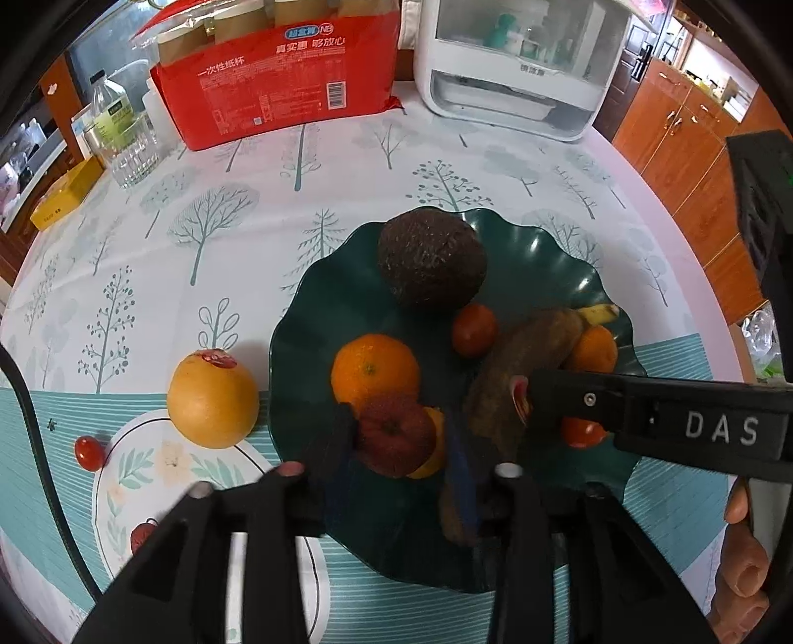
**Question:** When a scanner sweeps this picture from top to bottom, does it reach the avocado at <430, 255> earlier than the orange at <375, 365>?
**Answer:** yes

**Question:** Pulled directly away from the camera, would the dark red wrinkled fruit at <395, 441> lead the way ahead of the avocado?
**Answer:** no

